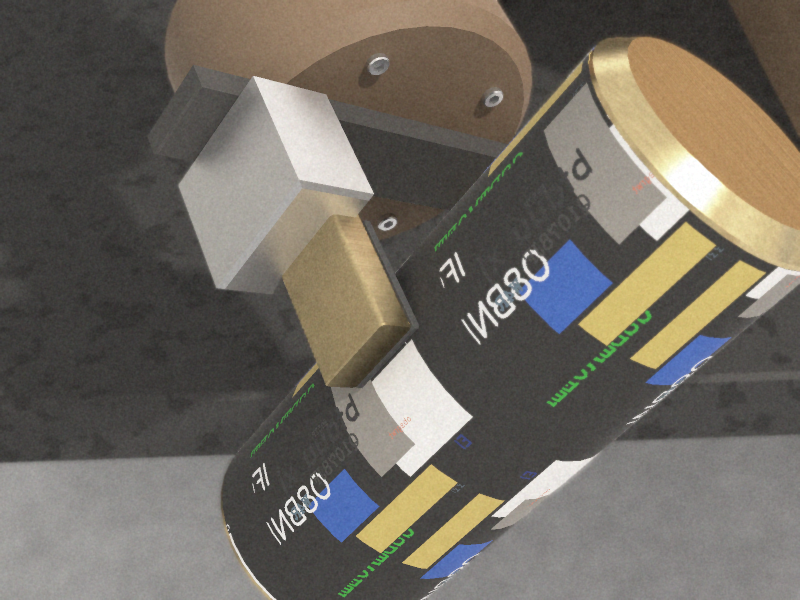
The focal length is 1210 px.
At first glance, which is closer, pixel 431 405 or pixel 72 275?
pixel 431 405

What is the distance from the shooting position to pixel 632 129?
0.613 ft

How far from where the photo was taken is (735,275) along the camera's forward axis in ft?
0.623

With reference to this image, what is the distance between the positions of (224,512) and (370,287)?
0.236ft

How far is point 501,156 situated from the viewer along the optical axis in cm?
21.5

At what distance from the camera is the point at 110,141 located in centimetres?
54.2

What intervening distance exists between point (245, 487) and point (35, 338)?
20.2 cm

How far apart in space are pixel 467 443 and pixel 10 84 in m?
0.448

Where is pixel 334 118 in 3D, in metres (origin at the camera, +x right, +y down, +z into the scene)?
(-0.013, -0.035, 0.236)

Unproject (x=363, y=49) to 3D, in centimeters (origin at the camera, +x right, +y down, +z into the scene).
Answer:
(-0.7, -5.1, 24.4)

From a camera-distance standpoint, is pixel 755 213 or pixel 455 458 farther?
pixel 455 458

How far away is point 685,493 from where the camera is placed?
143.8 cm

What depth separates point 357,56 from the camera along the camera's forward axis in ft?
0.803

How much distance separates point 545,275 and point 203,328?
0.818ft

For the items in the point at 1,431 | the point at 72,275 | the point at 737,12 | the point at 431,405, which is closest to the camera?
the point at 431,405

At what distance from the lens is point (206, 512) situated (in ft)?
4.769

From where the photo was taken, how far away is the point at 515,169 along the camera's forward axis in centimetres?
20.6

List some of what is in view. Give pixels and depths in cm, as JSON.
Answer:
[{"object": "can", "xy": [529, 330], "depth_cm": 20.3}]
